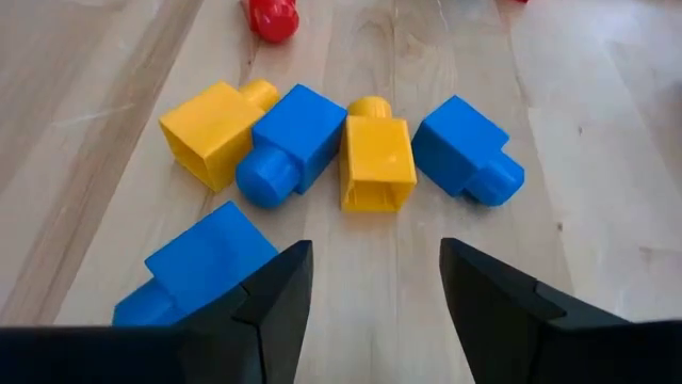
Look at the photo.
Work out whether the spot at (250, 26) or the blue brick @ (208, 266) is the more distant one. the spot at (250, 26)
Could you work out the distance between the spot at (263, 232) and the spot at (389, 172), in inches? 2.6 inches
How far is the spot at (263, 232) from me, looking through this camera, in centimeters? 16.6 centimeters
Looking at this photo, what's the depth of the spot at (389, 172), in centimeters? 15.7 centimeters
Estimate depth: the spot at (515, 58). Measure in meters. 0.265 meters
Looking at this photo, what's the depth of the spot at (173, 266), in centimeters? 12.3 centimeters
